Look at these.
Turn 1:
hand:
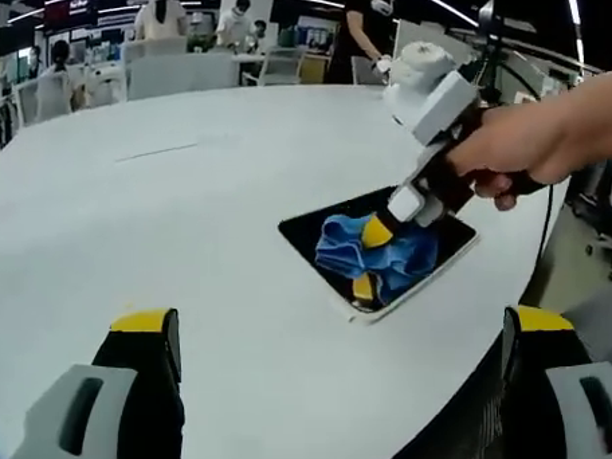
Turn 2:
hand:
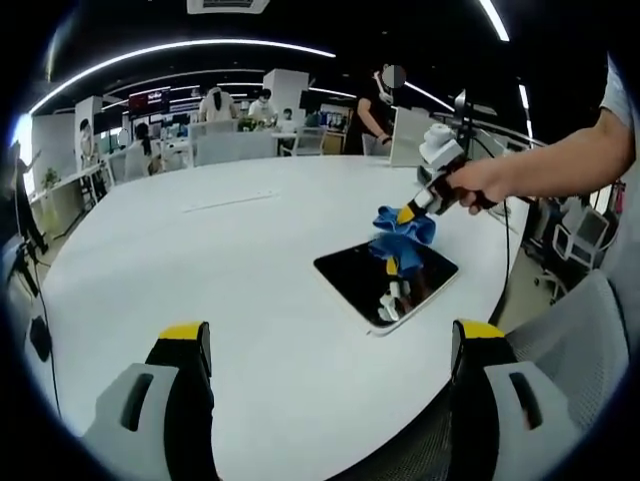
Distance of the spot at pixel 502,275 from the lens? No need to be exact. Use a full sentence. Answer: Relative to the camera, the spot at pixel 502,275 sits at a depth of 34 cm.
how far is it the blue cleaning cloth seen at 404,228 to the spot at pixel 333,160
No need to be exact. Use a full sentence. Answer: The 3D distance between the blue cleaning cloth seen at 404,228 and the spot at pixel 333,160 comes to 96 cm.
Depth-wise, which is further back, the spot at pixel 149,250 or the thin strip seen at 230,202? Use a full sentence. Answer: Checking the spot at pixel 149,250 against the thin strip seen at 230,202, the farther from the camera turns out to be the thin strip seen at 230,202.
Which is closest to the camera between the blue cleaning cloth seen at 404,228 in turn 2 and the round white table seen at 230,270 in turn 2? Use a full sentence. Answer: Comparing the blue cleaning cloth seen at 404,228 in turn 2 with the round white table seen at 230,270 in turn 2, the nearer to the camera is the round white table.
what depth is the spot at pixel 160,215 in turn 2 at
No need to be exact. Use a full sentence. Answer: From where the picture was taken, the spot at pixel 160,215 in turn 2 is about 48 cm away.
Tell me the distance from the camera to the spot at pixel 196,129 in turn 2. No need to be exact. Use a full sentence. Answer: The z-distance from the camera to the spot at pixel 196,129 in turn 2 is 133 cm.
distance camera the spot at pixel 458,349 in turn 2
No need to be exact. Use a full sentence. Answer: The spot at pixel 458,349 in turn 2 appears at a camera distance of 8 cm.
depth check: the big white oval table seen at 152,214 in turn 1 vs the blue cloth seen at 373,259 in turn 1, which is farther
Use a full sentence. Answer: From the camera's viewpoint, the farther of the big white oval table seen at 152,214 in turn 1 and the blue cloth seen at 373,259 in turn 1 is the big white oval table.
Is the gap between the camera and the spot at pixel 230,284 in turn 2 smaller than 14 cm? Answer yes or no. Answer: No
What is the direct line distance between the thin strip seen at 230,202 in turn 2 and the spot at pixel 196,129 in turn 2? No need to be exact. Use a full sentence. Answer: The real-world distance between the thin strip seen at 230,202 in turn 2 and the spot at pixel 196,129 in turn 2 is approximately 138 cm.
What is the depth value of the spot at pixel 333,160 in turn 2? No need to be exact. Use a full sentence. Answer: The spot at pixel 333,160 in turn 2 lies at roughly 122 cm from the camera.
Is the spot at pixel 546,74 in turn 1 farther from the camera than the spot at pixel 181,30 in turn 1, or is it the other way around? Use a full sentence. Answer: Seen from the camera, of the spot at pixel 546,74 in turn 1 and the spot at pixel 181,30 in turn 1 the further one is the spot at pixel 546,74 in turn 1.
